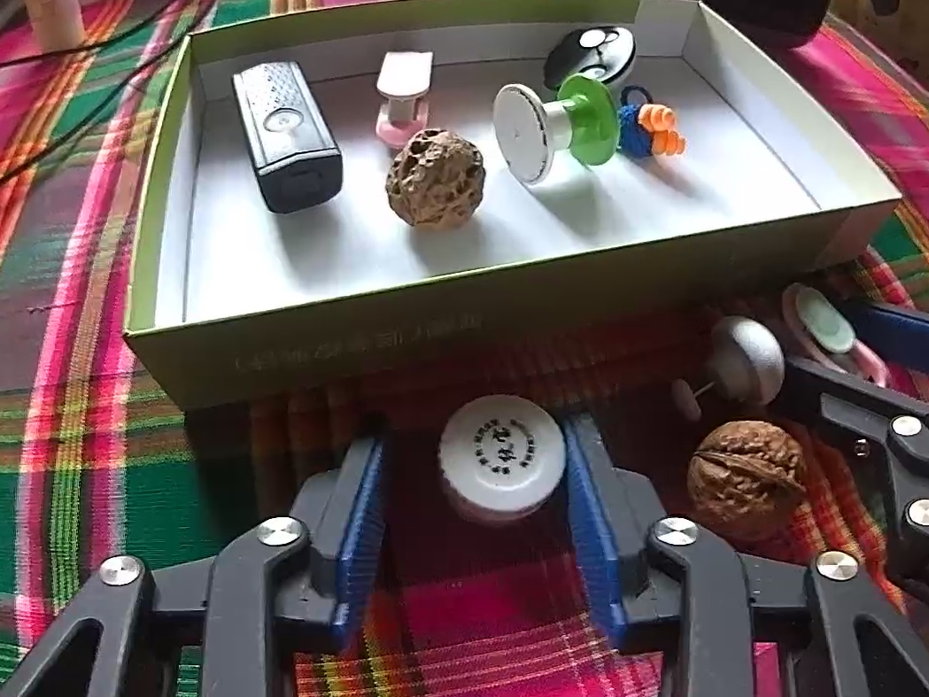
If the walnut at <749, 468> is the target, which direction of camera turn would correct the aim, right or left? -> right
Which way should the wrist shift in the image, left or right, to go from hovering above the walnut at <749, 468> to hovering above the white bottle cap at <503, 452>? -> left
